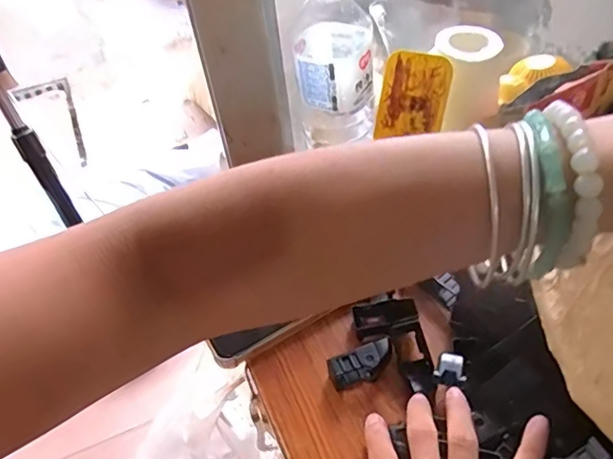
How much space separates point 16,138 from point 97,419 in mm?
546

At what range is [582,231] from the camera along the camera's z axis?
167 millimetres

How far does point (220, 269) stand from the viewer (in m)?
0.189

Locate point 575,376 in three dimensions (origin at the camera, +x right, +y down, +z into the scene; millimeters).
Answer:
(138, 75, 267)

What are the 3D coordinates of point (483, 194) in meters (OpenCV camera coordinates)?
(0.059, -0.012, 0.174)

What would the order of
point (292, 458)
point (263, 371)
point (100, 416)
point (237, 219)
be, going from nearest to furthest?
point (237, 219)
point (292, 458)
point (263, 371)
point (100, 416)

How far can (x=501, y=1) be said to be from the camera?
119.4cm

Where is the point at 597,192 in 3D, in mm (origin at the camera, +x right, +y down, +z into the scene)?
(89, -11, 160)

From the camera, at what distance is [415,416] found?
12.82 inches

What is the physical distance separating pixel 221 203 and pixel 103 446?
100.6cm

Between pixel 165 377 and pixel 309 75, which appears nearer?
pixel 309 75

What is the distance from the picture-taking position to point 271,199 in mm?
185

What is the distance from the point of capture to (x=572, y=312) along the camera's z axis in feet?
0.889

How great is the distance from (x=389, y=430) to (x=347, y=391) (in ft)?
0.150

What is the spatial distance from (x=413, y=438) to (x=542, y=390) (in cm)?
9.0

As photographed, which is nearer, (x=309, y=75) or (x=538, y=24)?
(x=309, y=75)

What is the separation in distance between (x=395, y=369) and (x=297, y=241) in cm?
23.4

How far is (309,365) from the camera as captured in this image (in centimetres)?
39.6

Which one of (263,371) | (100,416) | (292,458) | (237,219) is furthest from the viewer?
(100,416)

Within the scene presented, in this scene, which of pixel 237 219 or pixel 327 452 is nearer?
pixel 237 219

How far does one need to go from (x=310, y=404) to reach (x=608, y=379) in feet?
0.646

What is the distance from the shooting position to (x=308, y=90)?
1.456ft

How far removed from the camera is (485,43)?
0.499m
